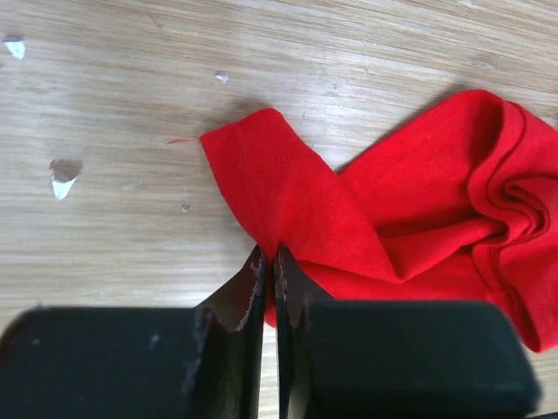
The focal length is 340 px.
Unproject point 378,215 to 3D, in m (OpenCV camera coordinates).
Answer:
(0.048, 0.002, 0.166)

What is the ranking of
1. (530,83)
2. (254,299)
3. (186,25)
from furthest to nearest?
(530,83) → (186,25) → (254,299)

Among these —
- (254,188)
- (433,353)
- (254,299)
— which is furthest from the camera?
(254,188)

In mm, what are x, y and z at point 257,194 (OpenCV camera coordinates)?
(-9, -7, 139)

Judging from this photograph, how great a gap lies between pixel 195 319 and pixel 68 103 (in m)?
0.117

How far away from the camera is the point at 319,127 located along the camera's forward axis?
5.68 inches

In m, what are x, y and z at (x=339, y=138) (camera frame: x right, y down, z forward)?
(0.026, -0.032, 0.149)

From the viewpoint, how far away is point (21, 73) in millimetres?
111

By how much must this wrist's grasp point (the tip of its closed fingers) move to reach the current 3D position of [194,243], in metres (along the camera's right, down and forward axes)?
(-0.035, -0.004, 0.005)

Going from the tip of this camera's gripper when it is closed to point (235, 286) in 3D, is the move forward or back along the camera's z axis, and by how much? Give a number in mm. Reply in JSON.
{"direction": "back", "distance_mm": 50}

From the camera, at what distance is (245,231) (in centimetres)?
15.8

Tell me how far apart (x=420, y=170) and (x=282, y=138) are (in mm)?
71

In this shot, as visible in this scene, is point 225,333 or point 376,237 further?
point 376,237

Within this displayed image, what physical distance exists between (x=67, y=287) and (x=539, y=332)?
0.228 m

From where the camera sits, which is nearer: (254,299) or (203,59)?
(254,299)

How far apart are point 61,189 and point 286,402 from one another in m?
0.114

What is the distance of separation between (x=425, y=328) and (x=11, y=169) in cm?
14.5

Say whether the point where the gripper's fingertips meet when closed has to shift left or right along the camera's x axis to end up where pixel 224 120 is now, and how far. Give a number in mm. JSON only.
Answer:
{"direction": "left", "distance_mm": 18}

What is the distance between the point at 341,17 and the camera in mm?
127

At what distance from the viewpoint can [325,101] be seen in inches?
5.52

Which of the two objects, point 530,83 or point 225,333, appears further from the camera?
point 530,83

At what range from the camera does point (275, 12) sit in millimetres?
121

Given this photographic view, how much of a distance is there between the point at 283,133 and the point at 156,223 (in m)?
0.065

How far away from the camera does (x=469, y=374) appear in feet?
0.099

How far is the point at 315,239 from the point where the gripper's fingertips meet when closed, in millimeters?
20

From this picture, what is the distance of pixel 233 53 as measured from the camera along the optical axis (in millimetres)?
124

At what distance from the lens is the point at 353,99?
14.3cm
